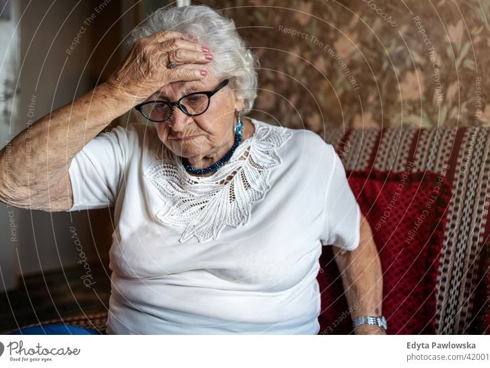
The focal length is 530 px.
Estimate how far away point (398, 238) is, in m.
1.099
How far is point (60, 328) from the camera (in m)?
0.914
